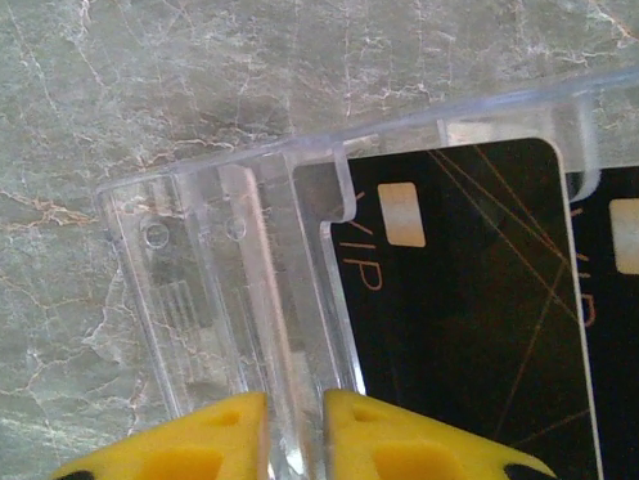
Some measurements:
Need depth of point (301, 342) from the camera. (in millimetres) 157 millimetres.
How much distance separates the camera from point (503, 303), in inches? 2.9 inches.
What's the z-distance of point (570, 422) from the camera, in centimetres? 7.3 centimetres.
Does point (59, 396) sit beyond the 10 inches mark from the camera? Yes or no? No.
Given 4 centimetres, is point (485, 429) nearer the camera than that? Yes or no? No.
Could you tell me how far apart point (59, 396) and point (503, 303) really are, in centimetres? 13.8 centimetres.
